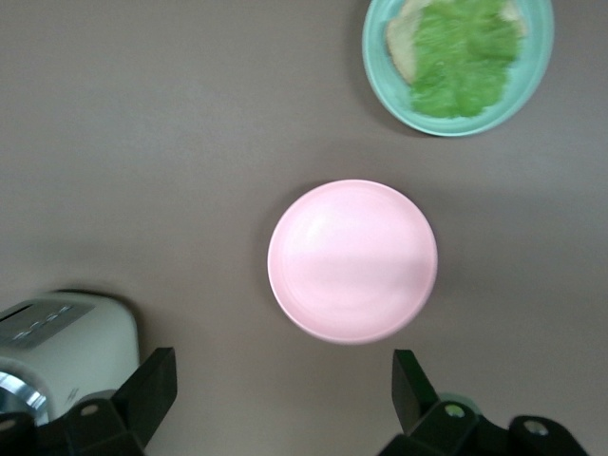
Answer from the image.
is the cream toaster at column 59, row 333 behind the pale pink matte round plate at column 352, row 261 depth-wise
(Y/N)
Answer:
N
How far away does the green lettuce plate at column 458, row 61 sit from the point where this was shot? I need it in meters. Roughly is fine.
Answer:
0.39 meters
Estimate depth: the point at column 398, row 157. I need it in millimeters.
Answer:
438 millimeters
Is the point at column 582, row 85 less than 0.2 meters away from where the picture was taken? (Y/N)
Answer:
N
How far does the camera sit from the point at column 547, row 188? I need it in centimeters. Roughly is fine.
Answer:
44 centimeters
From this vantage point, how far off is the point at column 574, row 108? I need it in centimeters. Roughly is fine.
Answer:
42 centimeters
